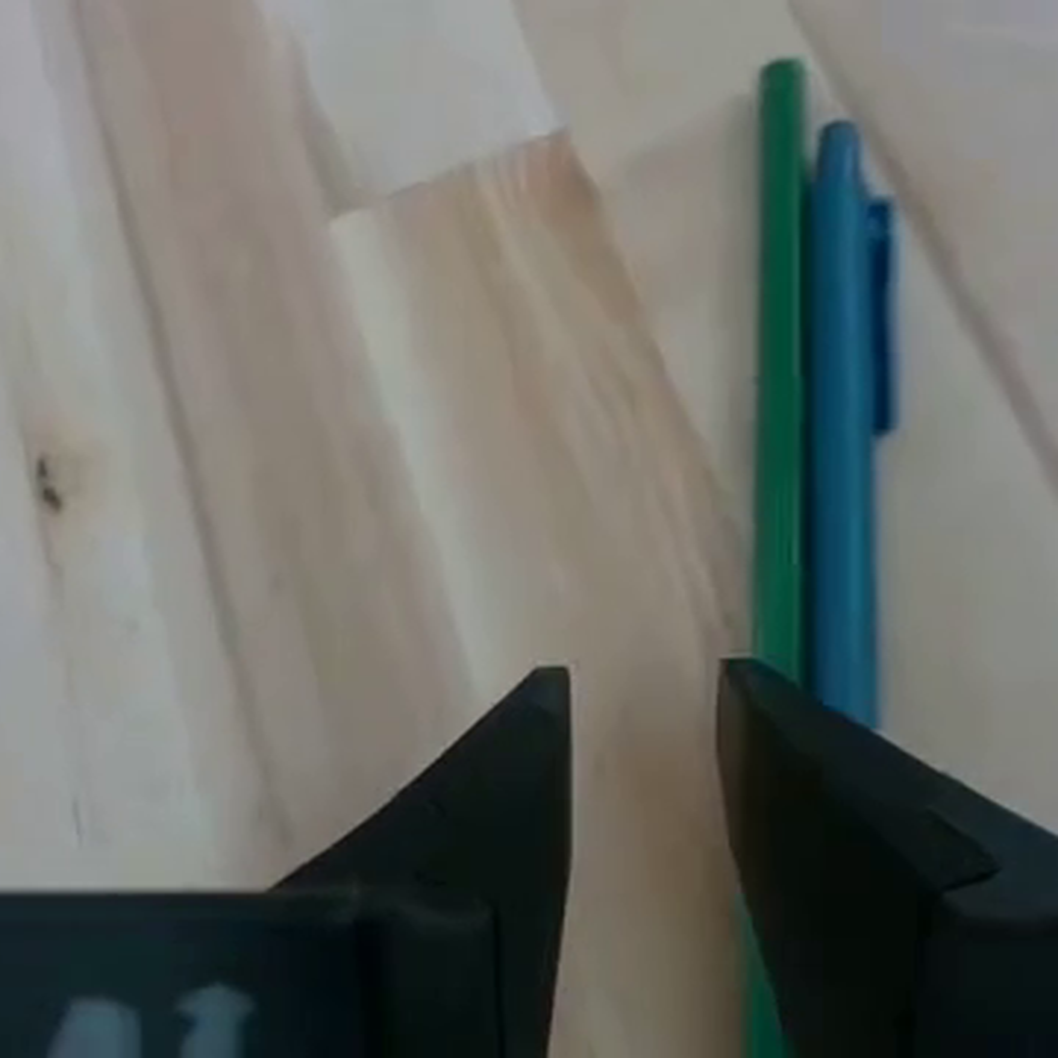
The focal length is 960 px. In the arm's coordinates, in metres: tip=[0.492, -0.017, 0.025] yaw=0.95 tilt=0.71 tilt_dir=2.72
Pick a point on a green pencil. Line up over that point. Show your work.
Green pencil: pixel (780, 633)
Spot straight below the gripper: (653, 735)
Offset right in the picture ≈ 0.018 m
Offset up in the picture ≈ 0.012 m
Picture right, in the arm's axes = (cos(yaw), sin(yaw)) = (cos(0.95), sin(0.95)) = (0.582, 0.813)
Picture up, in the arm's axes = (-sin(yaw), cos(yaw)) = (-0.813, 0.582)
Move = offset right × picture right + offset up × picture up = 0.018 × (0.582, 0.813) + 0.012 × (-0.813, 0.582) = (0.001, 0.022) m
New position = tip + move = (0.492, -0.017) + (0.001, 0.022) = (0.493, 0.005) m
Length of the move = √(0.001² + 0.022²) = 0.022 m
Lined up to begin with (within 0.02 m)? 0.022 ≥ 0.02, so no
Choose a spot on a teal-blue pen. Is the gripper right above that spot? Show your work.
Teal-blue pen: pixel (850, 221)
Spot straight below the gripper: (653, 735)
Offset right in the picture ≈ 0.034 m
Offset up in the picture ≈ 0.073 m
Picture right, in the arm's axes = (cos(yaw), sin(yaw)) = (cos(0.95), sin(0.95)) = (0.582, 0.813)
Picture up, in the arm's axes = (-sin(yaw), cos(yaw)) = (-0.813, 0.582)
Move = offset right × picture right + offset up × picture up = 0.034 × (0.582, 0.813) + 0.073 × (-0.813, 0.582) = (-0.040, 0.070) m
New position = tip + move = (0.492, -0.017) + (-0.040, 0.070) = (0.452, 0.053) m
Length of the move = √((-0.040)² + 0.070²) = 0.081 m
Lined up (within 0.02 m)? 0.081 ≥ 0.02, so no
